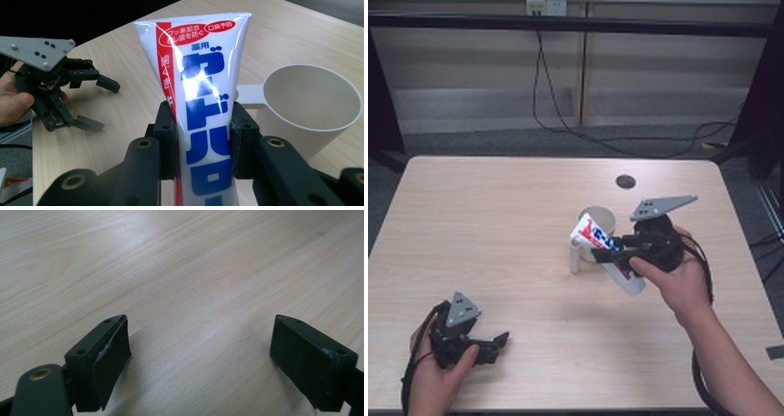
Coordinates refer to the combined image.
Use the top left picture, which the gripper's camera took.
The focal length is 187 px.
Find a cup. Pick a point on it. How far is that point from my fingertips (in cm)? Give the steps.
Where the fingertips would meet: pixel (196, 113), depth ≈ 11.2 cm
Cup: pixel (311, 106), depth ≈ 20.0 cm
Ahead = object depth - fingertip depth = 20.0 - 11.2 = 8.8 cm
Right of the fingertips ≈ 13.1 cm
Down from the fingertips ≈ -0.2 cm
Distance = √(ahead² + right² + down²) = √(8.8² + 13.1² + (-0.2)²) = 15.8 cm
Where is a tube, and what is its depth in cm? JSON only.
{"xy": [202, 103], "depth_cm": 8.5}
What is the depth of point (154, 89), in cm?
33.8
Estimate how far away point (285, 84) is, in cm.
19.5
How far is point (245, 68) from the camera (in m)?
0.327
